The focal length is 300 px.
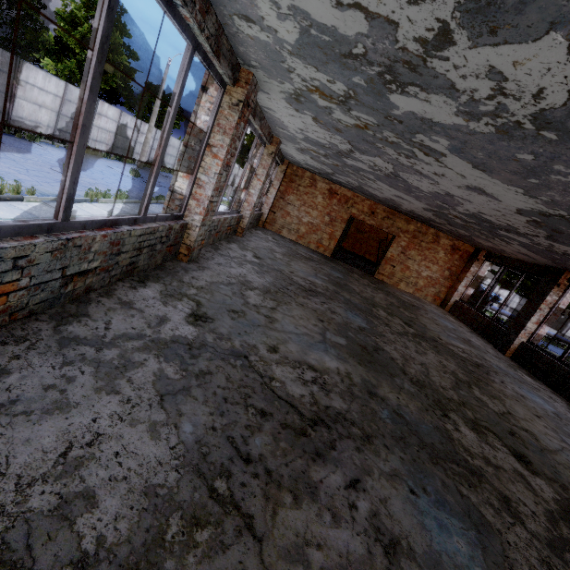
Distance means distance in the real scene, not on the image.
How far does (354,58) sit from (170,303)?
10.9ft

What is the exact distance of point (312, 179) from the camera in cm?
1381

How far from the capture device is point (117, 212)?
1076cm

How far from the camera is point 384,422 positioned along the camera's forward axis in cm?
329

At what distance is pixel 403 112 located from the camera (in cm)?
354

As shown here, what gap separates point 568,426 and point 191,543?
25.1 ft

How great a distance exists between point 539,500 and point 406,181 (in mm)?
6099

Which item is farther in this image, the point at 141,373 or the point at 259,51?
the point at 259,51

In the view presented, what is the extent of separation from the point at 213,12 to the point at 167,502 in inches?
173

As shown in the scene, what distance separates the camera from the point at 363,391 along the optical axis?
3730 mm

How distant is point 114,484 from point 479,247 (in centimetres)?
1528

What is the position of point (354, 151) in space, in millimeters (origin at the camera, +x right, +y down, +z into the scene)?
(1490, -2883, 6367)

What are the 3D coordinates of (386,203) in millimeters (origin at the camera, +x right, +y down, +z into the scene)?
(4339, -3473, 12666)

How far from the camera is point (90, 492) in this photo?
60.3 inches

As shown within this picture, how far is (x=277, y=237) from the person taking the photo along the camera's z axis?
13089 millimetres

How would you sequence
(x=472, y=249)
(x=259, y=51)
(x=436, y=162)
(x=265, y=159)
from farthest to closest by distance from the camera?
(x=472, y=249) > (x=265, y=159) > (x=436, y=162) > (x=259, y=51)

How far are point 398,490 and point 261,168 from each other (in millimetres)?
8567

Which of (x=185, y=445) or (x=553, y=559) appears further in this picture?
(x=553, y=559)

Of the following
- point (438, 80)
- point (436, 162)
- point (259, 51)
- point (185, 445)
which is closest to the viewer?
point (185, 445)

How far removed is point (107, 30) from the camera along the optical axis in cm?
216

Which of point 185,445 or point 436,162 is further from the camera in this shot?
point 436,162

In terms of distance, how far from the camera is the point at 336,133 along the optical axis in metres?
5.65

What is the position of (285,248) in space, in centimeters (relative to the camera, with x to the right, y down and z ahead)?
(0, -136, 1118)
